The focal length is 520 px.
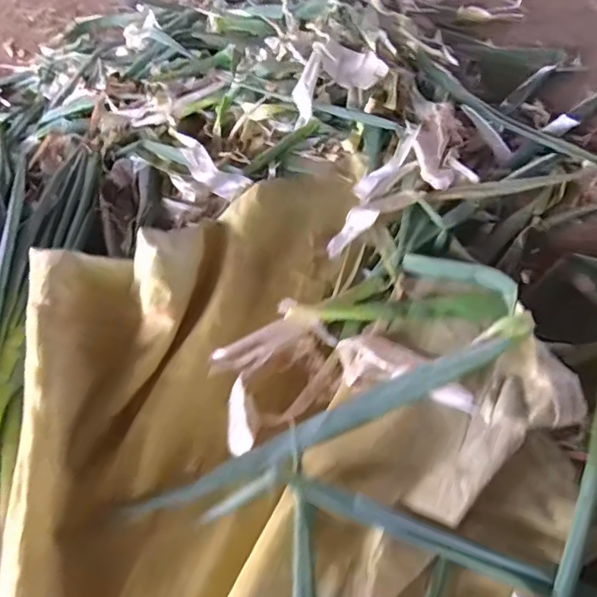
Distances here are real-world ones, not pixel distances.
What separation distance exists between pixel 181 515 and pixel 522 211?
668mm

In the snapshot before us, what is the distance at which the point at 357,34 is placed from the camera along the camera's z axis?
105.4 cm

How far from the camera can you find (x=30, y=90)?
1366 mm

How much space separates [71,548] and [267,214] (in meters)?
0.496

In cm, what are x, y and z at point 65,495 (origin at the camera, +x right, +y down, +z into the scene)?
(-25.5, 21.5, 56.6)

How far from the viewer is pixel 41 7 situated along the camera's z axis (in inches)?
70.30

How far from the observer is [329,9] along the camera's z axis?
3.551 ft

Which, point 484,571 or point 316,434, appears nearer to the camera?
point 484,571

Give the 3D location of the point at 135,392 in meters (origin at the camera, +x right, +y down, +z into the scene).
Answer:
(-0.211, 0.122, 0.672)

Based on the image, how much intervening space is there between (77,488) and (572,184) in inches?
33.70

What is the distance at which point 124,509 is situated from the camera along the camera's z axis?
1.874ft

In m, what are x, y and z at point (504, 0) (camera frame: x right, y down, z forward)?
(0.557, -0.805, 1.398)

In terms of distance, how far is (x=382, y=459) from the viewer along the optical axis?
55.4 cm

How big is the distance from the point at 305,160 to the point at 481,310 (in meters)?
0.478

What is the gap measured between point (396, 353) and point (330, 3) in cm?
83.9

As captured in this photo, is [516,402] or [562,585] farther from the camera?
[516,402]

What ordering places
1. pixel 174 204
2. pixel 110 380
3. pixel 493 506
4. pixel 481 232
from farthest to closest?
pixel 174 204 > pixel 481 232 > pixel 110 380 > pixel 493 506

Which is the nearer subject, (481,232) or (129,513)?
(129,513)

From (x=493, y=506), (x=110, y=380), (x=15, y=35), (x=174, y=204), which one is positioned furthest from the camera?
(x=15, y=35)

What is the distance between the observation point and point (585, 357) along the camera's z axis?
66.3 centimetres

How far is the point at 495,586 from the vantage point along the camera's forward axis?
49.0 centimetres

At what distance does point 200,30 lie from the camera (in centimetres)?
125.8
